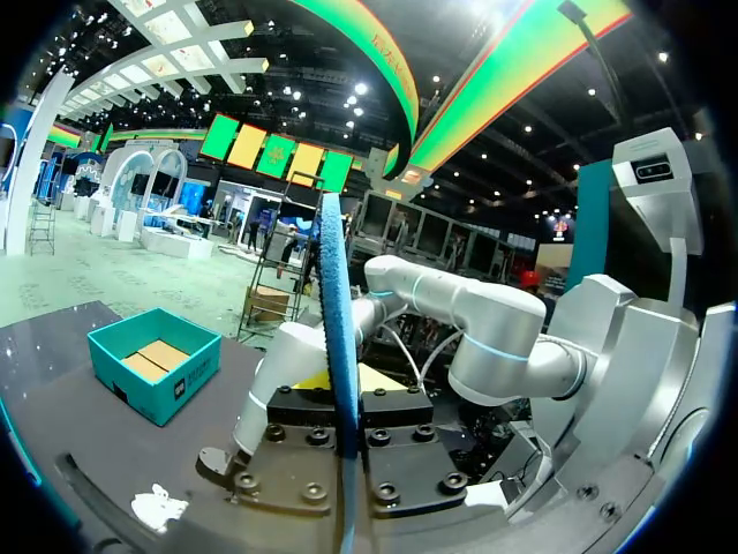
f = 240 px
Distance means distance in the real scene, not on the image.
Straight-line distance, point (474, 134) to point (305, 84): 13.3 feet.
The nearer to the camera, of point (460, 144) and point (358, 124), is point (460, 144).
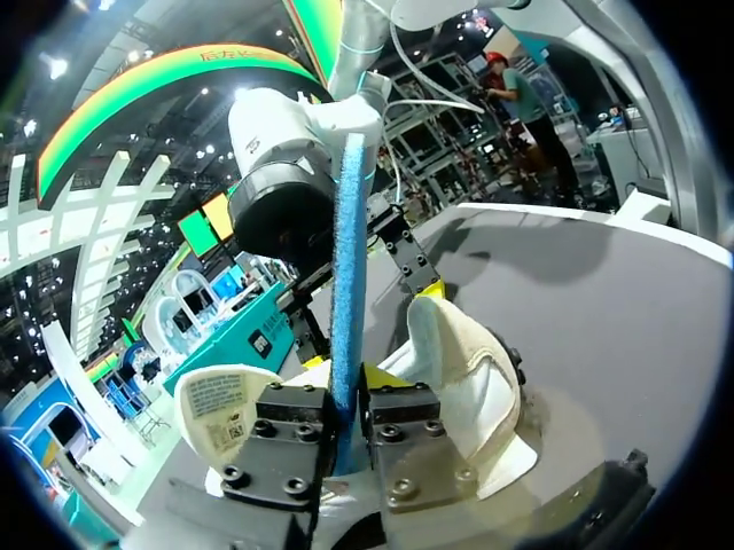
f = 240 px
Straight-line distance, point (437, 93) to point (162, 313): 22.7 feet.
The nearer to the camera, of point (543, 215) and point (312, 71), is point (543, 215).
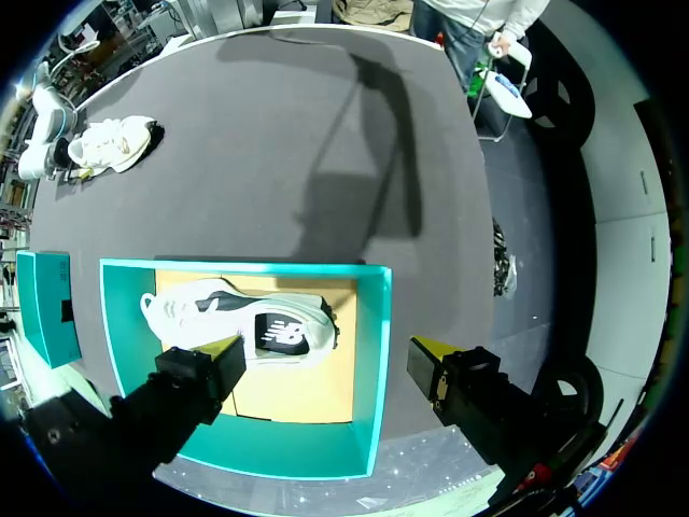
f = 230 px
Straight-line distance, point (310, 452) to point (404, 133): 1.9 feet.
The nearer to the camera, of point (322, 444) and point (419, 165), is point (322, 444).
